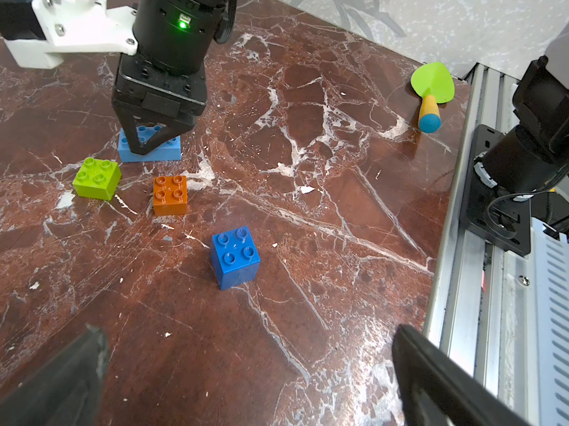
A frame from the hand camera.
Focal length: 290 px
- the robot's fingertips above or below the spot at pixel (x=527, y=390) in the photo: above
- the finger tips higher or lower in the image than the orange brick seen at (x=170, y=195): lower
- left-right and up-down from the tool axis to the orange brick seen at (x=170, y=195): left: 7.7 cm, then down: 4.9 cm
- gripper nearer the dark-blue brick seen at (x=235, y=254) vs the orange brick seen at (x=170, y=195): dark-blue brick
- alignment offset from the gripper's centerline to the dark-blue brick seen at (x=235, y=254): left: 1.2 cm, then down: 6.3 cm
